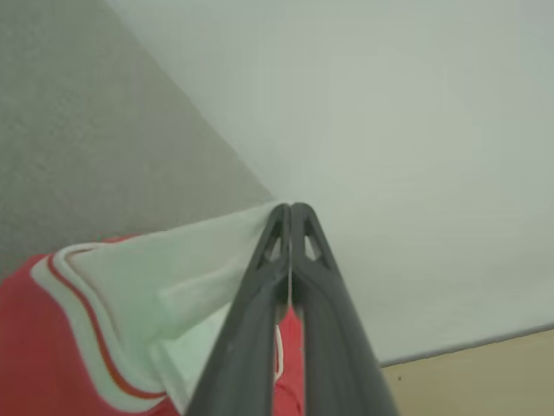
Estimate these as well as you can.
The distance between the lens and the spot at pixel x=142, y=153 is 31.4 centimetres.
The straight-line distance between the spot at pixel x=142, y=153 and the spot at pixel x=287, y=0 is 32.7 centimetres.
The range from the camera to the spot at pixel x=312, y=92 is 59.3 centimetres.
